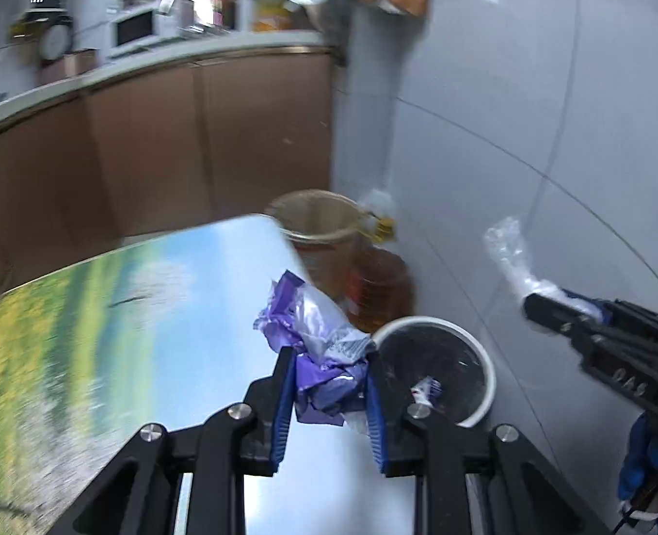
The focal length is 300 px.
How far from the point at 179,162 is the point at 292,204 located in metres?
0.466

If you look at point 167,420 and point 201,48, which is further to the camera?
point 201,48

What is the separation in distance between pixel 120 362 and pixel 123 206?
999 mm

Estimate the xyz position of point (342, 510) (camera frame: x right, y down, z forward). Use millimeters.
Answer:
(10, 176, 164)

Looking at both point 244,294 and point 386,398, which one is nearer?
point 386,398

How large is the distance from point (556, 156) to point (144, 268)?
0.592 m

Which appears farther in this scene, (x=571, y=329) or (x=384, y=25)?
(x=384, y=25)

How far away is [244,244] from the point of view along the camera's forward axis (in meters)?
0.402

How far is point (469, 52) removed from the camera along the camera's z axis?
41.4 cm

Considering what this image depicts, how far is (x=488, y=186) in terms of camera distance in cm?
46.6

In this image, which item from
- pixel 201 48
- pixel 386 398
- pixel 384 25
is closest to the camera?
pixel 386 398

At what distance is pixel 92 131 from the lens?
0.745 m

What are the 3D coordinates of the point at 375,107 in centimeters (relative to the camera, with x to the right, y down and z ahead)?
(13.6, -47.5, 78.8)

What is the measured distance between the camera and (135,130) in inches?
31.75

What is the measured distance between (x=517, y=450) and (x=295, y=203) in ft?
2.946

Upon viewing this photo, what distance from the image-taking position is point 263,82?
0.824m

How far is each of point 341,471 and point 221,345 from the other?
6.50 inches

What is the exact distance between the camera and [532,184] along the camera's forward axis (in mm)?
360

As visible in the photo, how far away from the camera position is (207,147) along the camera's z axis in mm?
925

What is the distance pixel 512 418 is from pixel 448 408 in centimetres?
16.3

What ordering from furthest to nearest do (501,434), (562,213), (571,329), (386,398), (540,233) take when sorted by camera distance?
(540,233) > (562,213) > (571,329) > (386,398) > (501,434)

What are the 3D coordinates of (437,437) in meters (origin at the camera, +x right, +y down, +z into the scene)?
(0.027, 0.042, 0.061)

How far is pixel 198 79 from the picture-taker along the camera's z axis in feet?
2.506
